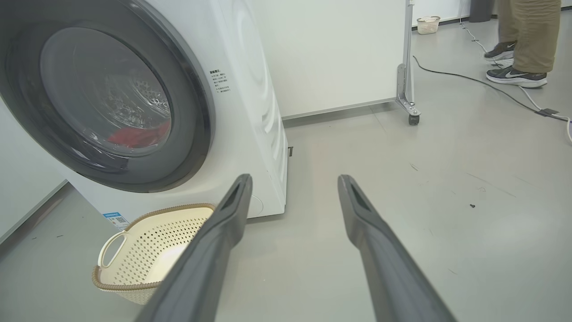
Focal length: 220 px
Would the white panel at (340, 53) be more than 72 inches from the camera in this shot? (yes/no) -> No.
What's the range from the camera to pixel (136, 263)? Reply in plain English. -> The camera sees pixel (136, 263) at a depth of 21.8 inches.
How far does pixel (273, 34) lie from the point of view of this shot? Reply in plain English. -> The depth of pixel (273, 34) is 31.0 inches.
How much farther from the camera is pixel (297, 223) than pixel (206, 150)? Reply in plain English. -> Compared with pixel (206, 150), pixel (297, 223) is farther from the lens by 5.9 inches.
